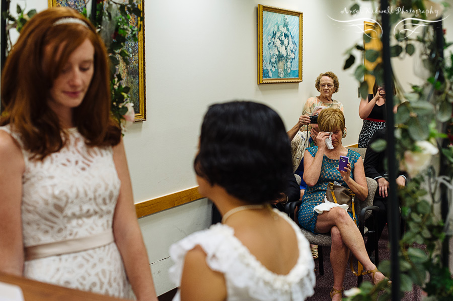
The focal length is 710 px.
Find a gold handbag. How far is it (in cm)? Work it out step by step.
Location: (341, 197)
Edges: (327, 184), (356, 218)
Size in the image = √((356 - 327)² + (218 - 184)²) = 45 px
Actual size ≈ 22.4 cm
Depth = focal length × actual size / size in the image = 710 × 22.4 / 45 = 353.4 cm
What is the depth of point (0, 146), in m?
1.897
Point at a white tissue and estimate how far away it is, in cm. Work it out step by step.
Location: (328, 206)
Edges: (313, 208), (347, 205)
Size in the image = √((347 - 313)² + (208 - 205)²) = 34 px
Actual size ≈ 16.7 cm
Depth = focal length × actual size / size in the image = 710 × 16.7 / 34 = 348.7 cm
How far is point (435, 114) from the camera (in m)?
1.870
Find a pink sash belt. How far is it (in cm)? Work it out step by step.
Location: (70, 245)
Edges: (25, 254), (113, 237)
Size in the image = √((113 - 25)² + (254 - 237)²) = 90 px
Actual size ≈ 24.9 cm
Depth = focal length × actual size / size in the image = 710 × 24.9 / 90 = 196.4 cm
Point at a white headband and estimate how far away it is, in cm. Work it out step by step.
Location: (71, 21)
Edges: (55, 21), (87, 24)
Size in the image = √((87 - 55)² + (24 - 21)²) = 32 px
Actual size ≈ 8.9 cm
Depth = focal length × actual size / size in the image = 710 × 8.9 / 32 = 197.5 cm
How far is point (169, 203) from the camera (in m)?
3.700
